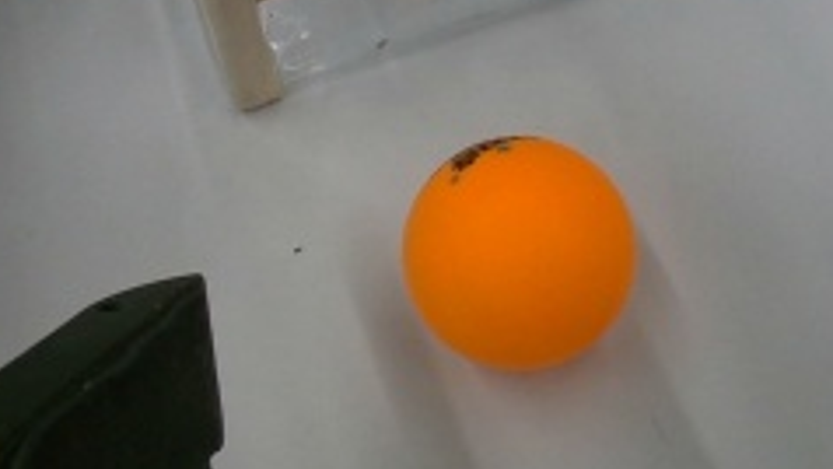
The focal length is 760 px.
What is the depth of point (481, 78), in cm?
17.2
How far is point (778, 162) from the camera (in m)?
0.16
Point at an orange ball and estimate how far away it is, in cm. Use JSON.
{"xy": [519, 236], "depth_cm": 11.5}
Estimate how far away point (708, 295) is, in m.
0.15
